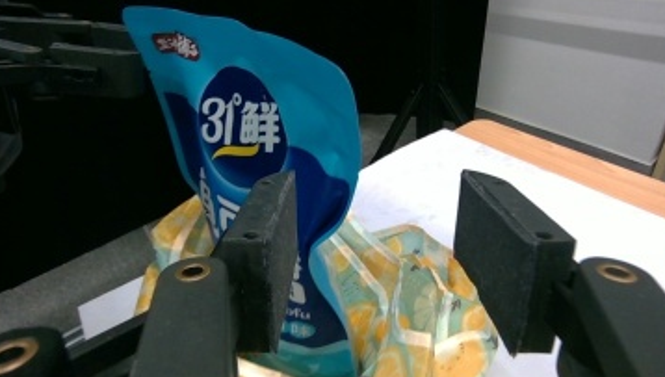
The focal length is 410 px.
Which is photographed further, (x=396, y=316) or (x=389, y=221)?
(x=389, y=221)

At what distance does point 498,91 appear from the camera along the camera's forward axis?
1635mm

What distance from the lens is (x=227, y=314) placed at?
6.2 centimetres

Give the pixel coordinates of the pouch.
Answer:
(240,123)

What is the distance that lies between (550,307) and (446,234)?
0.350 meters

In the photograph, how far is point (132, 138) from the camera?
1.203 meters

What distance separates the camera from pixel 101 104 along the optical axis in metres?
1.116

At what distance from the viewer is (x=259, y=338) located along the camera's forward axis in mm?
81

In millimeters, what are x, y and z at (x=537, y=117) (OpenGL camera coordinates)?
(803, 276, -1546)

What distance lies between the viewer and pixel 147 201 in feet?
4.334

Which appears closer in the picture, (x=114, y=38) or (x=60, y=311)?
(x=114, y=38)

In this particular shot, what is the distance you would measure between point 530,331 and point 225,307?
54mm

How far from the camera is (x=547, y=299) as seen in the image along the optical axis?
0.233ft

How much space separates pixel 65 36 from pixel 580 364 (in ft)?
0.932

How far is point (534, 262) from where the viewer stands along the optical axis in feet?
0.226

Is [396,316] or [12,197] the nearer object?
[396,316]

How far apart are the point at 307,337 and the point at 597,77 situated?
147.5cm

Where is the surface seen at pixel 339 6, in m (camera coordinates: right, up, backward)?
(0.022, 0.606, -1.322)
